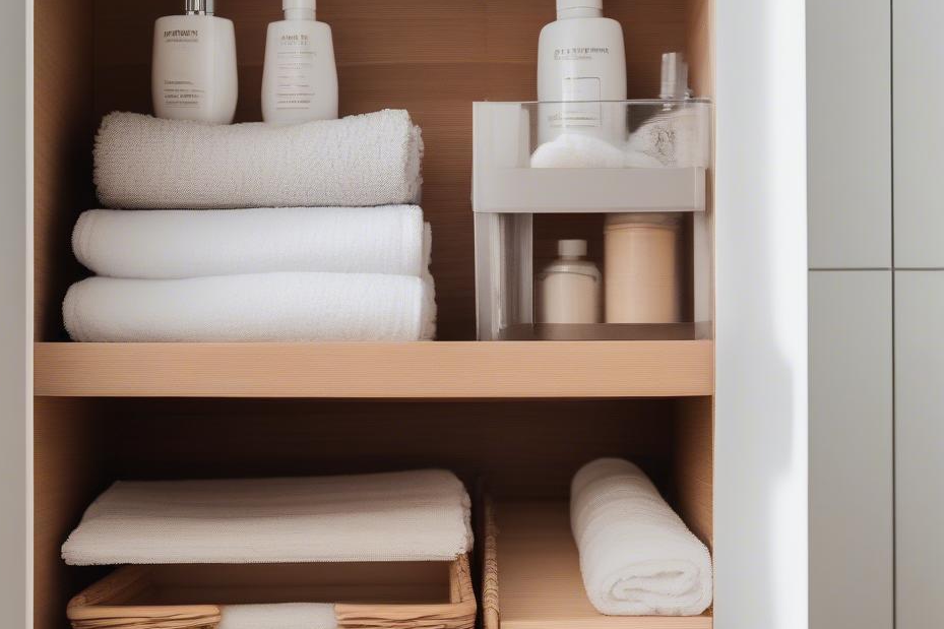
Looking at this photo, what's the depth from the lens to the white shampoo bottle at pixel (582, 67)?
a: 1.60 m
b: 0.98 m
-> a
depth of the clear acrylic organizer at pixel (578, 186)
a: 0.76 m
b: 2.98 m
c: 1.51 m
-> c
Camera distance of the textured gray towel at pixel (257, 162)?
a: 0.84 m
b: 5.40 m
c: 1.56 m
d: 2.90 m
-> c
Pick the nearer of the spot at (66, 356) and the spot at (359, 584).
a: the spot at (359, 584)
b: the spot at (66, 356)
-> b
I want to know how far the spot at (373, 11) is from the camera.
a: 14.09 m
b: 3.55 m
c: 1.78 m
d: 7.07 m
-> c
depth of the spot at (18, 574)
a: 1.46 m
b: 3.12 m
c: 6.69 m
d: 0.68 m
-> a
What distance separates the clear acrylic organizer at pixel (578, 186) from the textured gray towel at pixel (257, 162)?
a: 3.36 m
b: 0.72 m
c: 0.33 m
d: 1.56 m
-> c
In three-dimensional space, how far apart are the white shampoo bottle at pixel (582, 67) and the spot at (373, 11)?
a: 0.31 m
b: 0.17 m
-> a
